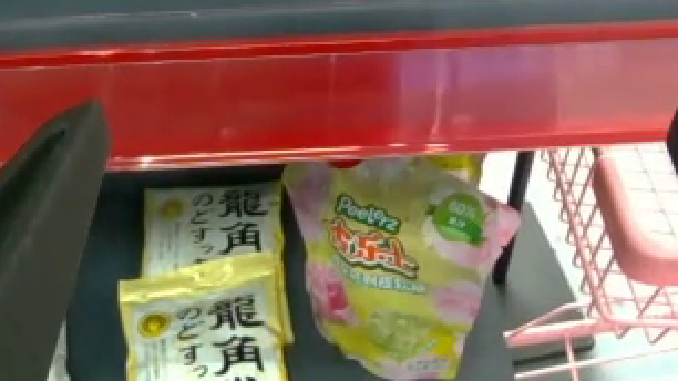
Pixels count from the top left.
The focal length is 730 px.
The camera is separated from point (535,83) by 0.239 m.
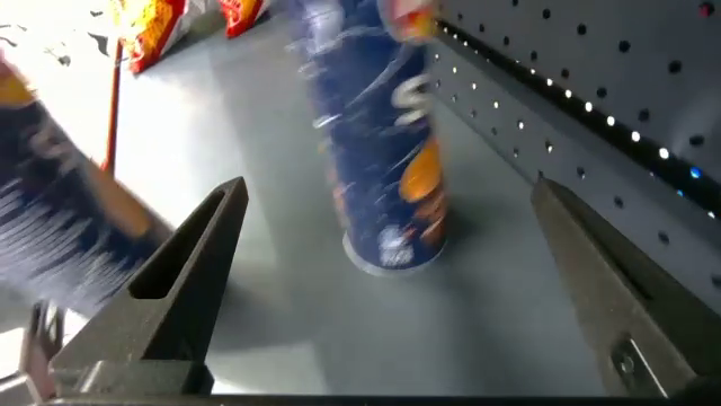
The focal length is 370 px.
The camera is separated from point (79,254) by 0.154 m.
